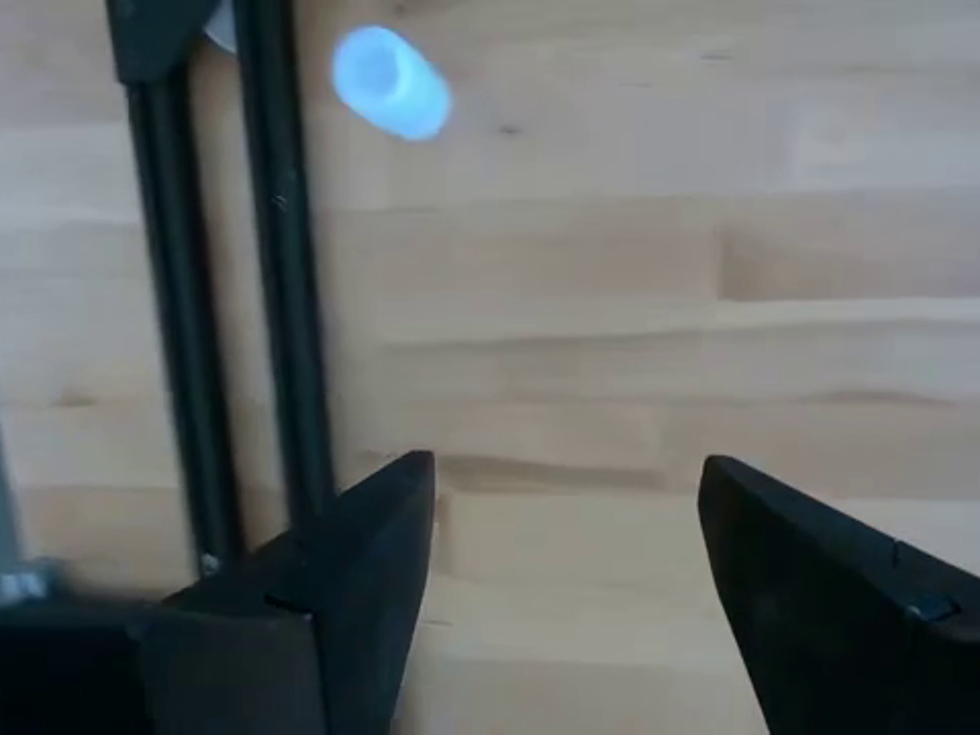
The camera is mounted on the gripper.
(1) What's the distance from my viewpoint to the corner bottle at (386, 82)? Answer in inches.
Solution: ~9.8 in.
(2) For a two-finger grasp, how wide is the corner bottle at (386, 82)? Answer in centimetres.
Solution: ~3.6 cm.
